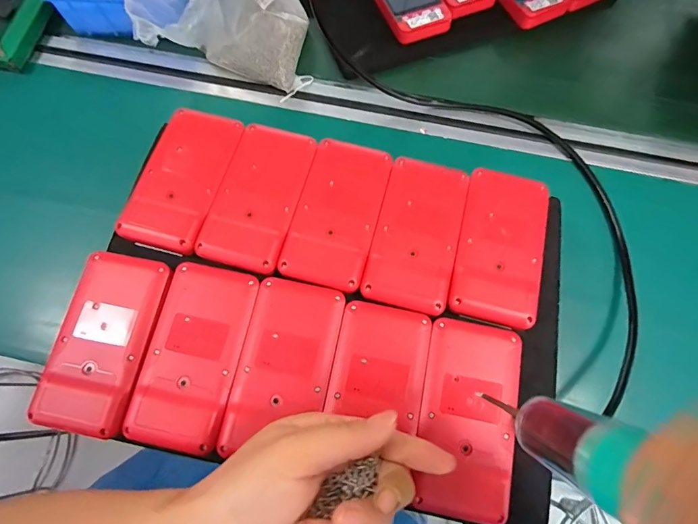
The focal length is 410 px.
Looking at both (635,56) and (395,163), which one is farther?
(635,56)

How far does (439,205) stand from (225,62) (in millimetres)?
290

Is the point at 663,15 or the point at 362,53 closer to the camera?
the point at 362,53

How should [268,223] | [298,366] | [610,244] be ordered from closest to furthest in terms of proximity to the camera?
[298,366] < [268,223] < [610,244]

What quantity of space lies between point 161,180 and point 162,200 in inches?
0.75

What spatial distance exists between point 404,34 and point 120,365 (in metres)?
0.415

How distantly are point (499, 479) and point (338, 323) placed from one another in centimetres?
13.9

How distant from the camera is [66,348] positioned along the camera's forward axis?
0.275 m

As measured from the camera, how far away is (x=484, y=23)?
467mm

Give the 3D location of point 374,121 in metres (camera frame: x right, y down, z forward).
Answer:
(0.027, -0.148, 0.430)

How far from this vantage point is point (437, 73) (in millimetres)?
464

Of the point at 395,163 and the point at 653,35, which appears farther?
the point at 653,35

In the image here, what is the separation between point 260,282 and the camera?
29.0 cm

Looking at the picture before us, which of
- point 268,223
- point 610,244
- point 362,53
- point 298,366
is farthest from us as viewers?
point 362,53

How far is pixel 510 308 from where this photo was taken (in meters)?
0.282

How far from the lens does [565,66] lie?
48.4 centimetres

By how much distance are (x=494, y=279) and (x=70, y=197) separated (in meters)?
0.701

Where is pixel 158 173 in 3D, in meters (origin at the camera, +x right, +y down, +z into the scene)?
(-0.150, -0.070, 0.320)

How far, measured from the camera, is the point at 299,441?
198mm

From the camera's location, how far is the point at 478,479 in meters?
0.253

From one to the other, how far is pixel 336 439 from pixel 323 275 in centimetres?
11.9

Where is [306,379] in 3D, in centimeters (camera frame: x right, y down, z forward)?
(-2.8, 7.8, 27.0)

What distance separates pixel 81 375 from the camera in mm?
270
